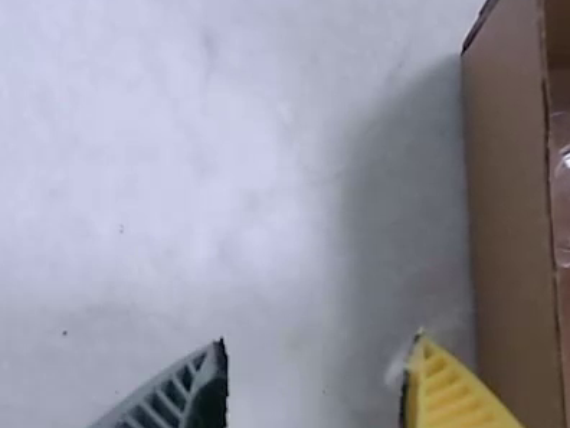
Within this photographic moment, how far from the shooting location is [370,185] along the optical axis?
0.560ft

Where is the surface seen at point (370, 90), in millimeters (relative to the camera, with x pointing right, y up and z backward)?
(22, 32, -173)

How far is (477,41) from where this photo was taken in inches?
6.35

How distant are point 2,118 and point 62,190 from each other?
24 millimetres

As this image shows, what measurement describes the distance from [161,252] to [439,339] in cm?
7.4

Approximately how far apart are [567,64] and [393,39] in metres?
0.044

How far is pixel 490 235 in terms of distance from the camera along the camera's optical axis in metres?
0.152

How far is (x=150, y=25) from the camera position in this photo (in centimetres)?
17.1

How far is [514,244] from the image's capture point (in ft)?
0.445

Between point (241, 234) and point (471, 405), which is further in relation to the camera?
point (241, 234)

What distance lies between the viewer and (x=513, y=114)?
13.6cm

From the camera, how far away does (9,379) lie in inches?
6.27

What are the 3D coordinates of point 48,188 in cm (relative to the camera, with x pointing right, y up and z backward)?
(-6.0, 0.7, -16.5)

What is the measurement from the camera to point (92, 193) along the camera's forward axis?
0.166 m

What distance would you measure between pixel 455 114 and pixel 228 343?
84 mm

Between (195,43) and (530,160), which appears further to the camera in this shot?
(195,43)

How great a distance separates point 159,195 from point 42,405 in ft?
0.197

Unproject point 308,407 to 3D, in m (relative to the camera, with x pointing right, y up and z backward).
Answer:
(0.006, -0.049, -0.163)

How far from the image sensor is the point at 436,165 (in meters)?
0.172

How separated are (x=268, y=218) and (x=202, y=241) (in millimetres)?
18
